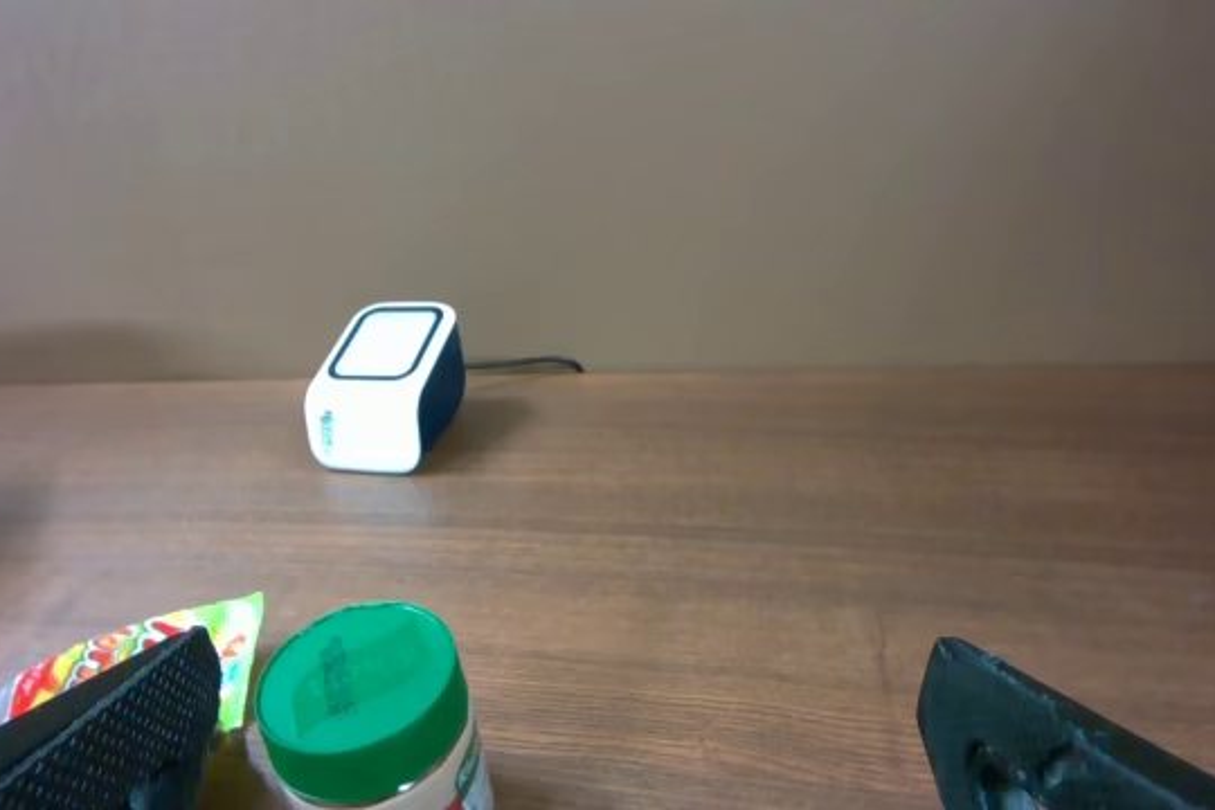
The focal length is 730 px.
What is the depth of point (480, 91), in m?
0.559
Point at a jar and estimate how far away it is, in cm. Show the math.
Location: (363, 698)
Opposite edges: (257, 706), (471, 706)
Apparent size = 471 - 257 = 214 px
Actual size ~ 6.6 cm
Depth = focal length * actual size / apparent size = 730 * 6.6 / 214 = 22.5 cm
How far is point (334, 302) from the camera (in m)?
0.667
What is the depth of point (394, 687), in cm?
22.6
